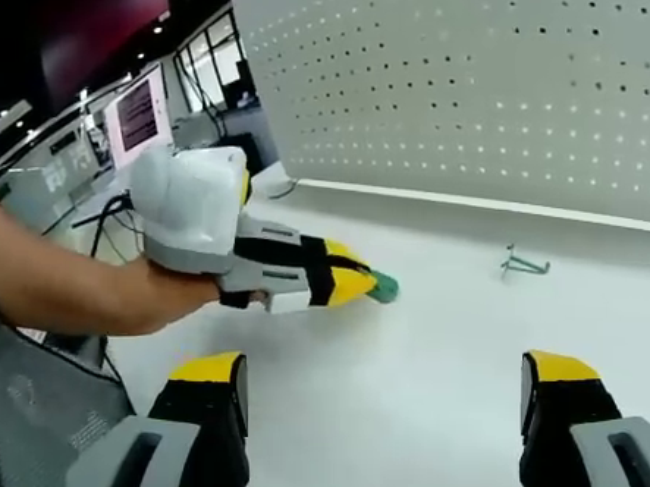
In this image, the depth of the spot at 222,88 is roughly 2759 mm.
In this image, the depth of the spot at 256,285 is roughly 204 mm.
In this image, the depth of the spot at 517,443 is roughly 135 mm.
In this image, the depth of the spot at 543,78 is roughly 201 mm.
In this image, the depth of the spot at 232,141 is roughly 2500 mm.
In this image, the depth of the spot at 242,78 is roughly 2583 mm.
